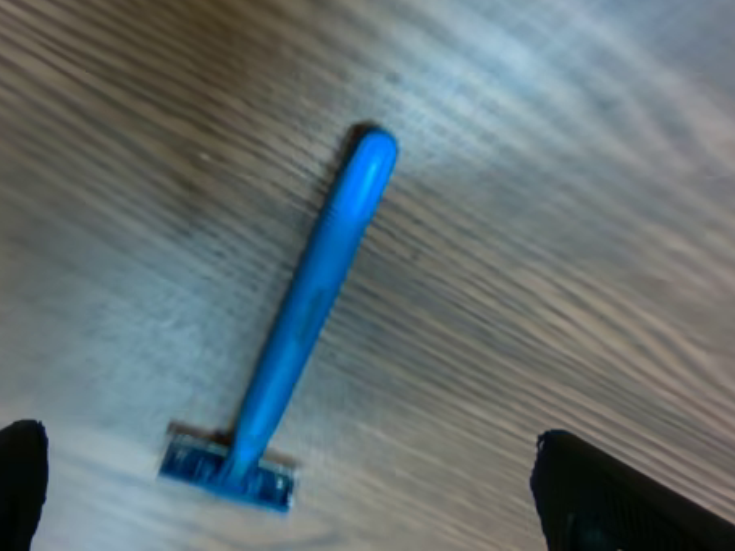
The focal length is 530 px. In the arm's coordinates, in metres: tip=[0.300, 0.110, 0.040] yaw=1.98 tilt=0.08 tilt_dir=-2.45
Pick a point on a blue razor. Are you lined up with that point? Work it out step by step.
Blue razor: at (230, 469)
Spot straight below the gripper: (293, 345)
Offset right in the image ≈ -0.017 m
Offset up in the image ≈ -0.043 m
Image right, in the arm's axes = (cos(yaw), sin(yaw)) = (cos(1.98), sin(1.98)) = (-0.398, 0.917)
Image up, in the arm's axes = (-sin(yaw), cos(yaw)) = (-0.917, -0.398)
Move = offset right × image right + offset up × image up = -0.017 × (-0.398, 0.917) + (-0.043) × (-0.917, -0.398) = (0.046, 0.002) m
New position = tip + move = (0.300, 0.110) + (0.046, 0.002) = (0.346, 0.112) m
Distance to move = √(0.046² + 0.002²) = 0.046 m
Lined up (within 0.02 m)? 0.046 ≥ 0.02, so no
